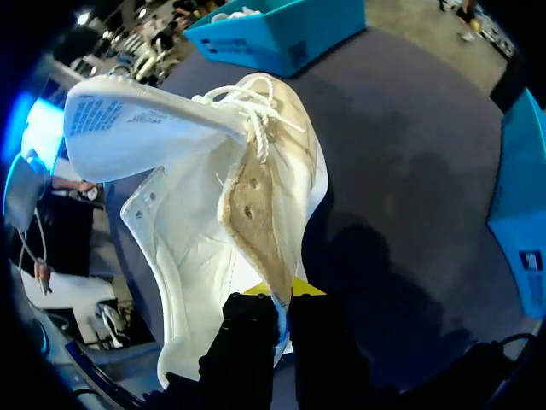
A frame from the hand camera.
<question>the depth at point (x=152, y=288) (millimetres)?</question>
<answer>Depth: 288 mm.</answer>
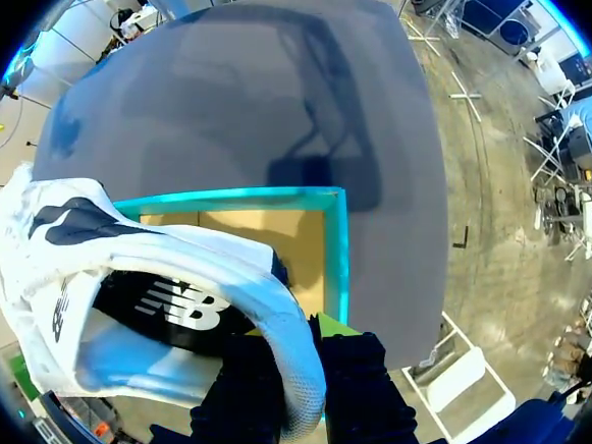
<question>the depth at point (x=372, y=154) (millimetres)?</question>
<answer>Depth: 339 mm.</answer>
